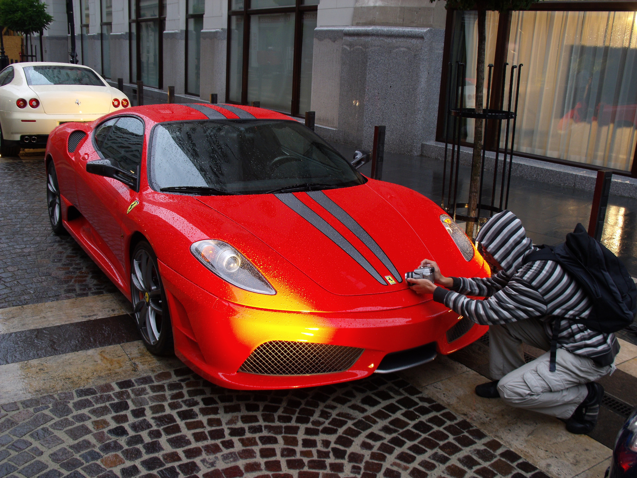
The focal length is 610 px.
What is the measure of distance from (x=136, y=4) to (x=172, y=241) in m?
22.7

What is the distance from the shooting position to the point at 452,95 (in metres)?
11.5

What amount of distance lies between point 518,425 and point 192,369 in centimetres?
171

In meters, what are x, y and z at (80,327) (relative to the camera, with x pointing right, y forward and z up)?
(-1.58, 4.01, -0.59)

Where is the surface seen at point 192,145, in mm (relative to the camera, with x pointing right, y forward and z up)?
(-846, 4055, 622)

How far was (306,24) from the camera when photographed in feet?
45.2

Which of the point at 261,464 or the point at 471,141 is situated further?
the point at 471,141

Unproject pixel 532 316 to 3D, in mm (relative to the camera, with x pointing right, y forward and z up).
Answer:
(1052, 2982, -379)

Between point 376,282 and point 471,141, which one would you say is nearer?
point 376,282

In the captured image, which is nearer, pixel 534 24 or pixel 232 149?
pixel 232 149

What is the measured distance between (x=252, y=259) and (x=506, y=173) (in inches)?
300

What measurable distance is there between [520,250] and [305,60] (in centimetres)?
1174

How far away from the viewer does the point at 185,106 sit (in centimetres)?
473

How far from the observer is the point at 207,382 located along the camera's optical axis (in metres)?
3.37

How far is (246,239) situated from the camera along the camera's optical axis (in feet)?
10.7

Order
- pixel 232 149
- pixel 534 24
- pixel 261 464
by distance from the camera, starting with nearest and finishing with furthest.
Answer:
pixel 261 464 < pixel 232 149 < pixel 534 24

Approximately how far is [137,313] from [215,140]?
127 centimetres

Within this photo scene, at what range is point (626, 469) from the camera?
2072 mm

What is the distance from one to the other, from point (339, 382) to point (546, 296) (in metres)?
1.09

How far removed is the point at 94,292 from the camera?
15.1 ft

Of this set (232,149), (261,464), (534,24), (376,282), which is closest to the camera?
(261,464)

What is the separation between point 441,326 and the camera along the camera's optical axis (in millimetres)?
3213

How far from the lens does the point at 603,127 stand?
914cm
